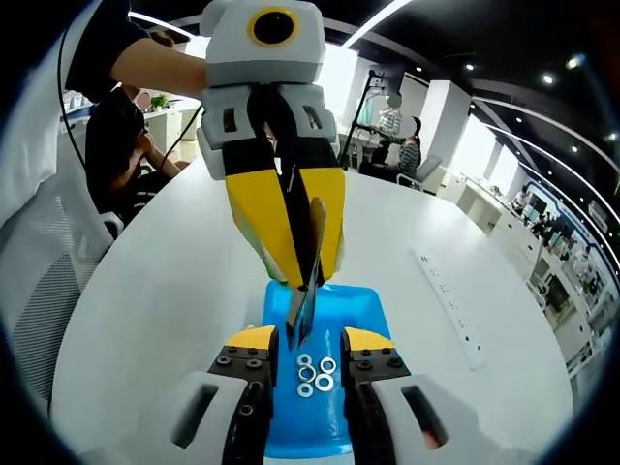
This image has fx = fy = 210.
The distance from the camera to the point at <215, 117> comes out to 8.6 centimeters.
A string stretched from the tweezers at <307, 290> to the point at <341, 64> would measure 459.9 centimeters.
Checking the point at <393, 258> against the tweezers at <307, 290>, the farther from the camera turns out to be the point at <393, 258>.
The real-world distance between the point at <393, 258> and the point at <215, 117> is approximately 36.6 centimeters.
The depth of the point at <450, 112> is 273.0 centimeters.
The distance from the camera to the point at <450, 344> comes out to 22.5 centimeters.
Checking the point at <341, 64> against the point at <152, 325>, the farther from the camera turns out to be the point at <341, 64>.
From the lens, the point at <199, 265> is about 25.0 centimeters away.
